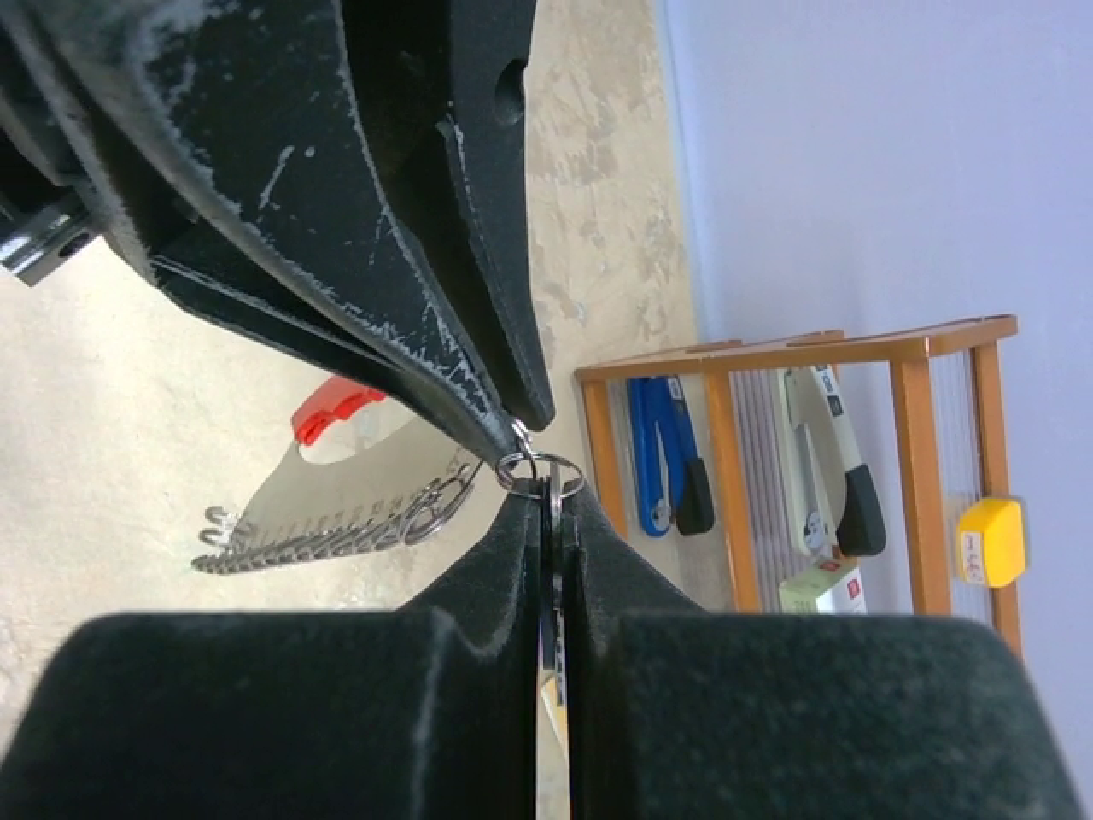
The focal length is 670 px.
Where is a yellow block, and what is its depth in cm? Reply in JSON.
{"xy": [993, 559], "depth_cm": 36.2}
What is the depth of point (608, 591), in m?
0.084
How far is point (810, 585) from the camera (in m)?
0.488
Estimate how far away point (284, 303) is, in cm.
12.0
